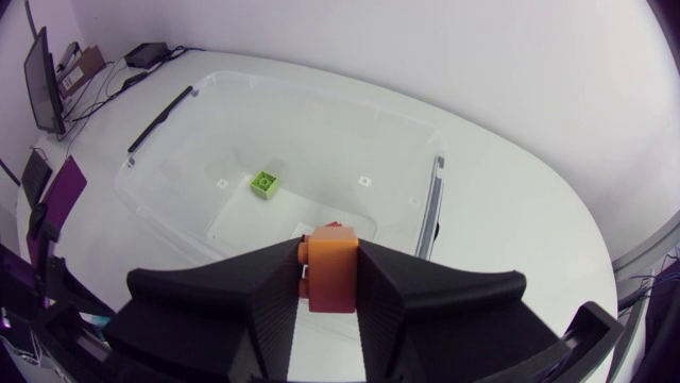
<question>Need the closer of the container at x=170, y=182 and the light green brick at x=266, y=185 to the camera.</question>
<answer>The container</answer>
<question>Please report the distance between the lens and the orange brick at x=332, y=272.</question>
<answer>3.5 inches</answer>
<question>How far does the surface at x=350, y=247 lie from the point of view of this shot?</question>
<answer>3.5 inches</answer>
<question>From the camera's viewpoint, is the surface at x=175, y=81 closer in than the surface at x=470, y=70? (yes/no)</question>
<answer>No</answer>
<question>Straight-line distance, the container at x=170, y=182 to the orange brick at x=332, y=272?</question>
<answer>9.8 inches</answer>
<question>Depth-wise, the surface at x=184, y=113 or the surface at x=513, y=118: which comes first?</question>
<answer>The surface at x=184, y=113</answer>
